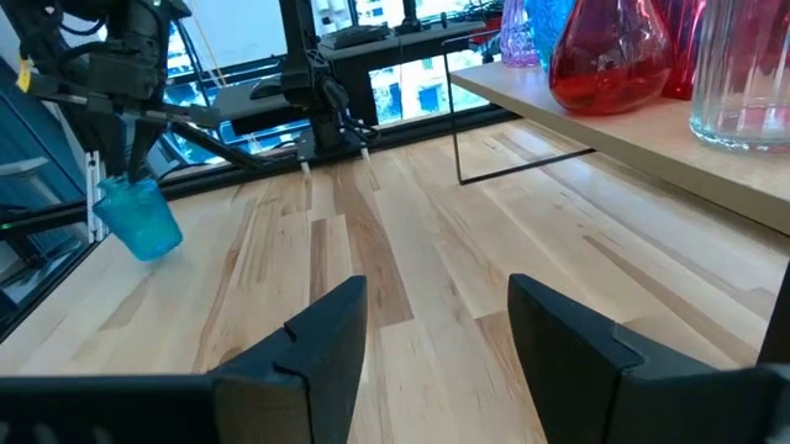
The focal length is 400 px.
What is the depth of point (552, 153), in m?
0.582
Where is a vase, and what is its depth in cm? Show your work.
Location: (140, 220)
Endpoints: (115, 178), (156, 259)
Size in the image = √((156 - 115)² + (259 - 178)²) = 91 px
True size ≈ 10.1 cm
Depth = focal length × true size / size in the image = 400 × 10.1 / 91 = 44.4 cm
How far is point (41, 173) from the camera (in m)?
1.442
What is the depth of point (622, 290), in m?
0.317
